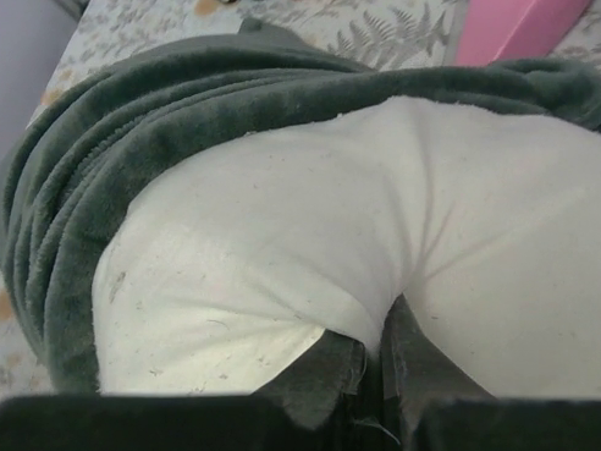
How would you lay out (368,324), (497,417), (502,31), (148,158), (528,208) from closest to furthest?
1. (497,417)
2. (368,324)
3. (528,208)
4. (148,158)
5. (502,31)

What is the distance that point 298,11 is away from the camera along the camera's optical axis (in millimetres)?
654

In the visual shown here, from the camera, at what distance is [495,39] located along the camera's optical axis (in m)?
0.44

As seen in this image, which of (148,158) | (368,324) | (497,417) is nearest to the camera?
(497,417)

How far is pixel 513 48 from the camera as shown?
1.443 ft

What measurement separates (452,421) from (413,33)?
0.59 metres

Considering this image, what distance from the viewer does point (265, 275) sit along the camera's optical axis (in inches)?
4.94

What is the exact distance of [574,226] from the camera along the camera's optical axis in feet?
0.43

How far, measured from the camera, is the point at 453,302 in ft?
0.43

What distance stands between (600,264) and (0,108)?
0.87 m

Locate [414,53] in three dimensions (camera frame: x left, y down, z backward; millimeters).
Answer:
(-121, -183, -552)

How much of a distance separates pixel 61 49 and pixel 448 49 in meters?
0.64

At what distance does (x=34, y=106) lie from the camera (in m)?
0.86

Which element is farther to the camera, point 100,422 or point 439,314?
point 439,314

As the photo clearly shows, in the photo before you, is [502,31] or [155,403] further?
[502,31]

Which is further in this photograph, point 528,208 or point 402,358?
point 528,208

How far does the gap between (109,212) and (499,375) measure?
12.3 cm

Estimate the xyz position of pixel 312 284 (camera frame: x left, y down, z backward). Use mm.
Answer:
(-3, 13, -122)

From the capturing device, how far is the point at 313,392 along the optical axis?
0.08 metres

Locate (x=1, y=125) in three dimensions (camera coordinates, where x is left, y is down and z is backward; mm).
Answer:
(423, -143, -819)

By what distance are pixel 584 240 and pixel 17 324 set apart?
2.162ft

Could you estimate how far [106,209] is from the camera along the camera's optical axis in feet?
0.56

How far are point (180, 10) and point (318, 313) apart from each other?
72.8 cm
